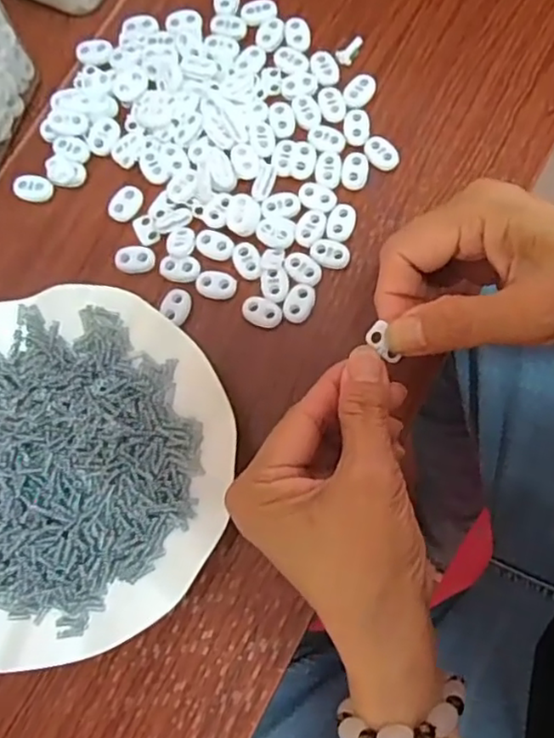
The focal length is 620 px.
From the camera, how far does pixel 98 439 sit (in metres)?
0.334

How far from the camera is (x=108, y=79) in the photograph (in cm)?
40.6

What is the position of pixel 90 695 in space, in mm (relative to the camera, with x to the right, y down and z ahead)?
(-92, 166, 320)

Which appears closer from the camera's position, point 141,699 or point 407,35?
point 141,699

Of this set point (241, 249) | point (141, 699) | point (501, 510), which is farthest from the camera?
point (501, 510)

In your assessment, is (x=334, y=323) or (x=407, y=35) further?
(x=407, y=35)

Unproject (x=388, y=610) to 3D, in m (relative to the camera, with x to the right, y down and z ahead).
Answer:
(0.041, 0.088, 0.216)

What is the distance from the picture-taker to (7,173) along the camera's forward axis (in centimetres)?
40.7

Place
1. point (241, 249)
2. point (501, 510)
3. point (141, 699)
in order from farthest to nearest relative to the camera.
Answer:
point (501, 510), point (241, 249), point (141, 699)

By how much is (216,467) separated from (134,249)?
0.140m

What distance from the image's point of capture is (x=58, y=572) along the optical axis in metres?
0.316

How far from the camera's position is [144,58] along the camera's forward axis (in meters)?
0.406

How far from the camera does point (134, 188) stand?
38.6cm

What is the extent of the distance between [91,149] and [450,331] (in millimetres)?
261

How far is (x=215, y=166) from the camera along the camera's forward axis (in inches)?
14.92

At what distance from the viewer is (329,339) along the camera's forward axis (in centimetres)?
34.9

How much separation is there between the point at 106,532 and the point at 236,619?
79mm

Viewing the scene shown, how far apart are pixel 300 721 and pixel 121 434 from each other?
0.233 m

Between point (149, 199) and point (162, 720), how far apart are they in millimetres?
286

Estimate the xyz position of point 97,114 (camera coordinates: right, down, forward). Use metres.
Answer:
(-0.103, -0.150, 0.399)

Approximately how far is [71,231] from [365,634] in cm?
28.8

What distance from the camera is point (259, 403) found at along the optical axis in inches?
13.39
